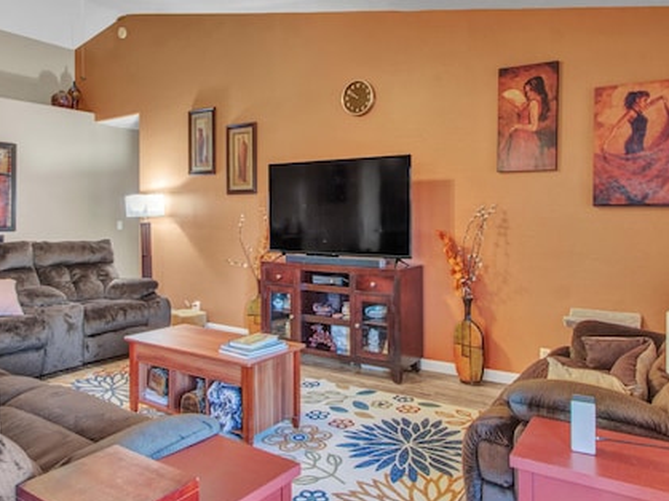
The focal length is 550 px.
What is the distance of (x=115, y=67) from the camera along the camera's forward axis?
6478mm

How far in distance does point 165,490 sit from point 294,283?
3461 mm

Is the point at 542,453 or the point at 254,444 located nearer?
the point at 542,453

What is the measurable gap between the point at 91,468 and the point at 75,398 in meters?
1.08

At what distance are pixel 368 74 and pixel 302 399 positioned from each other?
2.64 metres

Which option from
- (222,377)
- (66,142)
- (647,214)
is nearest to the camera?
(222,377)

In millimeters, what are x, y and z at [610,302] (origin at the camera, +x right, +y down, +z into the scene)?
(1820, 330, 3743)

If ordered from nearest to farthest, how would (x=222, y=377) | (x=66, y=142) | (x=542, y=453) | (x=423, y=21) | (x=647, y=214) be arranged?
(x=542, y=453)
(x=222, y=377)
(x=647, y=214)
(x=423, y=21)
(x=66, y=142)

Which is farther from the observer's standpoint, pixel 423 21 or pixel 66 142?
pixel 66 142

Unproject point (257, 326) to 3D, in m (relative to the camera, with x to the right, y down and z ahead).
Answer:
(-0.71, 0.69, 5.16)

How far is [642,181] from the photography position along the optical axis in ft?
11.6

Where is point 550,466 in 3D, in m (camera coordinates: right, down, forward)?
(0.59, 0.59, 1.60)

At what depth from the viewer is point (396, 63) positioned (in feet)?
14.4

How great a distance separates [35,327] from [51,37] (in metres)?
4.15

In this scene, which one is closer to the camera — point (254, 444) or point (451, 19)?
point (254, 444)

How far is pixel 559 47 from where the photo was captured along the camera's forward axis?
3736 millimetres

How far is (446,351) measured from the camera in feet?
14.5

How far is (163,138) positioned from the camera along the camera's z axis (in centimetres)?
607

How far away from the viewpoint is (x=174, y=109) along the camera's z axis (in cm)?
592

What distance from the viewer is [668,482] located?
151 centimetres

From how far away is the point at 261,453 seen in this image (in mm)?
1594

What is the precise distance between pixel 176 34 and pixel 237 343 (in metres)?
4.15

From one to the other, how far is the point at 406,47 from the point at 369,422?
2.84 meters
